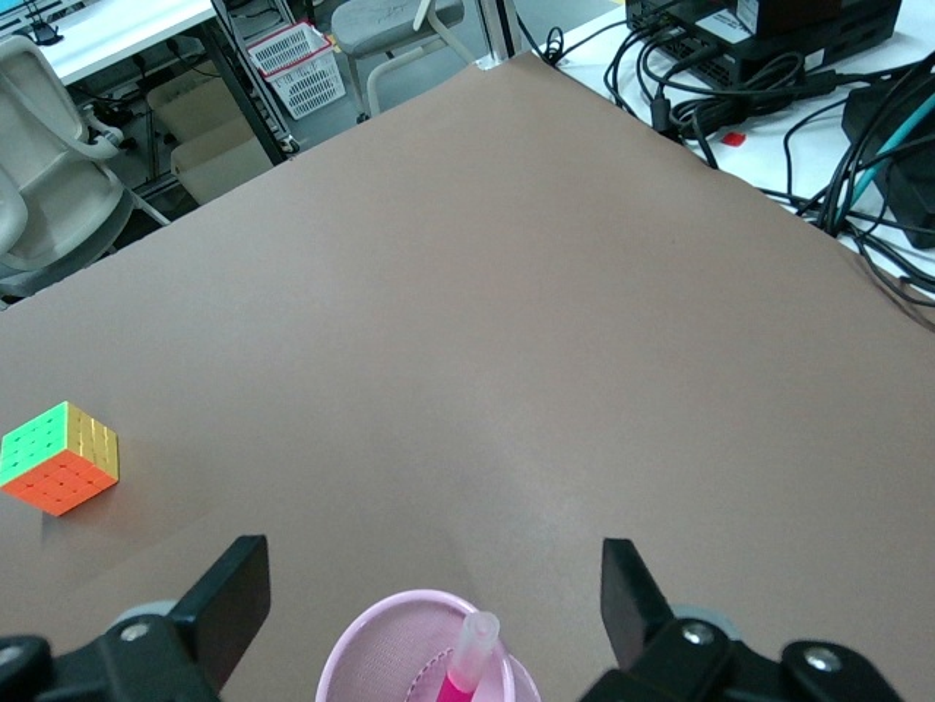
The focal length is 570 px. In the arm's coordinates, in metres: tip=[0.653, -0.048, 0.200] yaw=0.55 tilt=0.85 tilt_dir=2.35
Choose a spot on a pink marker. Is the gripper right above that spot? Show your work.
Pink marker: pixel (478, 636)
Spot straight below the gripper: (512, 664)
Gap right in the image ≈ -0.012 m
Gap up in the image ≈ 0.007 m
Image right, in the arm's axes = (cos(yaw), sin(yaw)) = (cos(0.55), sin(0.55)) = (0.853, 0.523)
Image up, in the arm's axes = (-sin(yaw), cos(yaw)) = (-0.523, 0.853)
Move = gap right · image right + gap up · image up = -0.012 · (0.853, 0.523) + 0.007 · (-0.523, 0.853) = (-0.014, 0.000) m
Goal = tip + move = (0.653, -0.048) + (-0.014, 0.000) = (0.639, -0.048) m
Length of the move = √((-0.014)² + 0.000²) = 0.014 m
Lined up (within 0.02 m)? 0.014 < 0.02, so yes
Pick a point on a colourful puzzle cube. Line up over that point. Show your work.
Colourful puzzle cube: pixel (60, 457)
Spot straight below the gripper: (512, 664)
Gap right in the image ≈ -0.368 m
Gap up in the image ≈ 0.182 m
Image right, in the arm's axes = (cos(yaw), sin(yaw)) = (cos(0.55), sin(0.55)) = (0.853, 0.523)
Image up, in the arm's axes = (-sin(yaw), cos(yaw)) = (-0.523, 0.853)
Move = gap right · image right + gap up · image up = -0.368 · (0.853, 0.523) + 0.182 · (-0.523, 0.853) = (-0.409, -0.037) m
Goal = tip + move = (0.653, -0.048) + (-0.409, -0.037) = (0.244, -0.085) m
Length of the move = √((-0.409)² + (-0.037)²) = 0.411 m
Lined up to begin with (within 0.02 m)? 0.411 ≥ 0.02, so no
